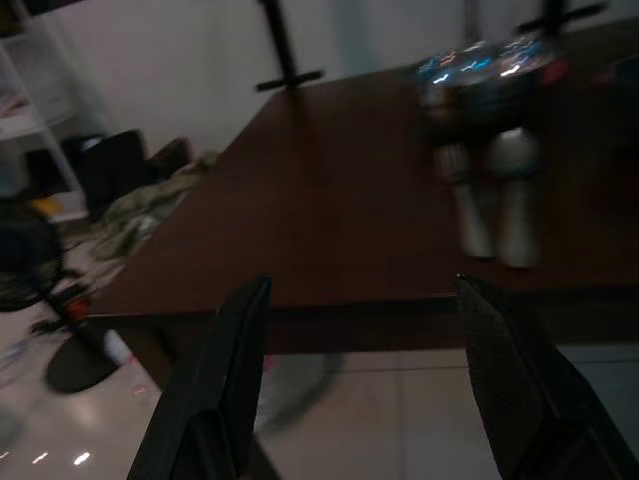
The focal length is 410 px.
<question>Looking at this photo, would you say the spot at (585, 413) is nearer to the camera than the spot at (512, 208)?
A) Yes B) No</question>
<answer>A) Yes</answer>
<question>Looking at this photo, would you say the spot at (550, 347) is nearer to the camera than the spot at (559, 292)?
A) No B) Yes</question>
<answer>B) Yes</answer>
<question>Looking at this photo, would you say the spot at (526, 184) is nearer to the camera than the spot at (498, 410)?
A) Yes B) No</question>
<answer>B) No</answer>
<question>What's the as-the-crow-flies distance from the spot at (500, 298) to the spot at (512, 208)?
A) 12 cm B) 25 cm</question>
<answer>B) 25 cm</answer>
